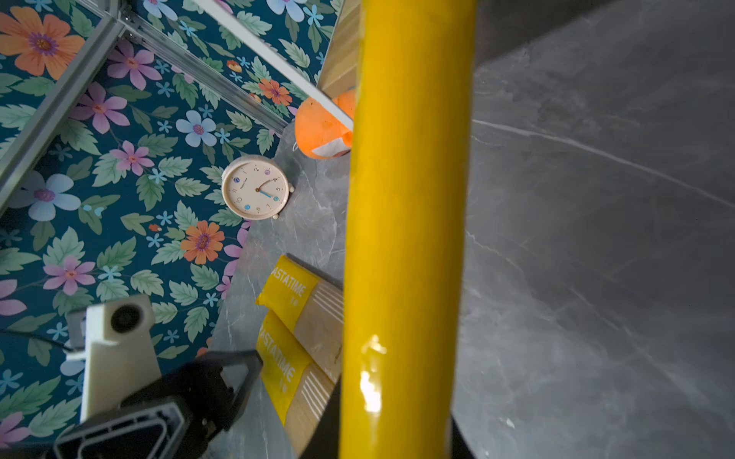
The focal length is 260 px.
* **distance camera to the spot at pixel 167,142:** 25 inches.
* **camera depth of the held pack at 410,199:** 2 inches.
* **camera range to the spot at pixel 329,52:** 9 inches.
* **distance from camera to the spot at pixel 124,337:** 8 inches.
